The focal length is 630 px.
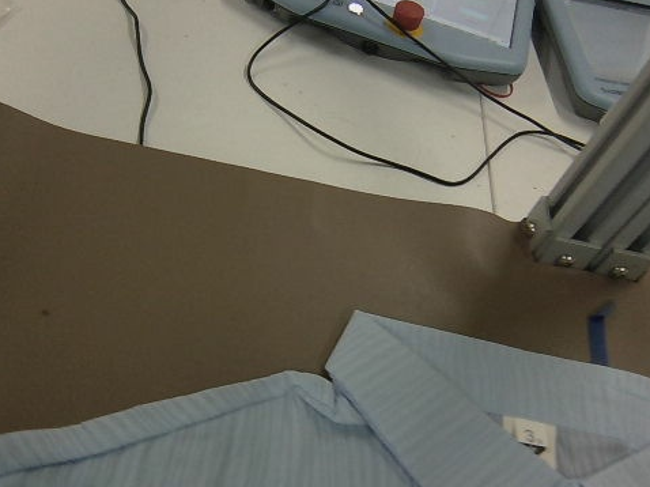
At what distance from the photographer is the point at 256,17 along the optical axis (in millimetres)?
640

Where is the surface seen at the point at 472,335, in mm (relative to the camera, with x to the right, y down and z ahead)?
(76, 47, 329)

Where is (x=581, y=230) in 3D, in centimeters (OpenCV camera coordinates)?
(13.7, -0.7, 34.6)

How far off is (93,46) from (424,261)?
382 millimetres

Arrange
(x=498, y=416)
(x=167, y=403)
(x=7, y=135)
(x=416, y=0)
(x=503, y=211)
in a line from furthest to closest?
(x=416, y=0)
(x=503, y=211)
(x=7, y=135)
(x=498, y=416)
(x=167, y=403)

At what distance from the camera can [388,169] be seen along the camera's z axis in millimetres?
549

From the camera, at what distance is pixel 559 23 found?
27.15 inches

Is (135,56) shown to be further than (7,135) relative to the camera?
Yes

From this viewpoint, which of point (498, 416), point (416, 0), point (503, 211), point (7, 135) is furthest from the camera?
point (416, 0)

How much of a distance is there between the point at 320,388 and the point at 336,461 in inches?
1.31

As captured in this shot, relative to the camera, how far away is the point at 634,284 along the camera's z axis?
0.371 metres

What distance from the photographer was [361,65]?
0.627 meters

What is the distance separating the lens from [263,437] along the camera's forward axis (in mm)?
271

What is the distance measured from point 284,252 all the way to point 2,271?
139mm

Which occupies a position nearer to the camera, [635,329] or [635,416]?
[635,416]

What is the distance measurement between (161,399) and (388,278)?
136mm

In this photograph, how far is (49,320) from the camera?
0.283m

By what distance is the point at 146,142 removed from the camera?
0.506m

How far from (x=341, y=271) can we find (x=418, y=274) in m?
0.043

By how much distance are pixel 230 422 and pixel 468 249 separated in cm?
17.0

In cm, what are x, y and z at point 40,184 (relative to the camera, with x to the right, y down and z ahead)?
(-15.0, -3.1, 32.7)

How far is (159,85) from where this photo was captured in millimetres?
551

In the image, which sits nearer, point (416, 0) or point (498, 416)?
point (498, 416)
